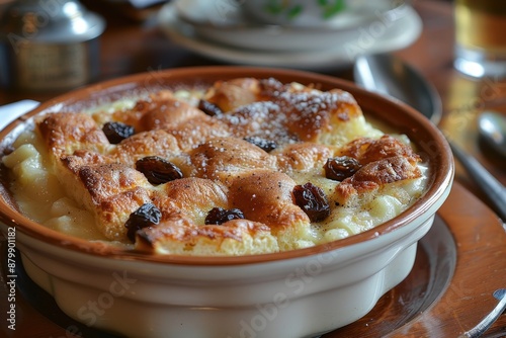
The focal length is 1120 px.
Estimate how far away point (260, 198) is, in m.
0.417
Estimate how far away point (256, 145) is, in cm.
46.3
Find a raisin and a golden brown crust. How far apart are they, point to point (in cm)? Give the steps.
Raisin: at (158, 169), depth ≈ 43.7 cm
Golden brown crust: at (223, 163), depth ≈ 44.0 cm
Gap in the image plane ≈ 2.5 cm
Depth gap = 44.0 - 43.7 = 0.3 cm
Distance = √(gap in the image plane² + depth gap²) = √(2.5² + 0.3²) = 2.5 cm
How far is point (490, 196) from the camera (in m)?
0.533
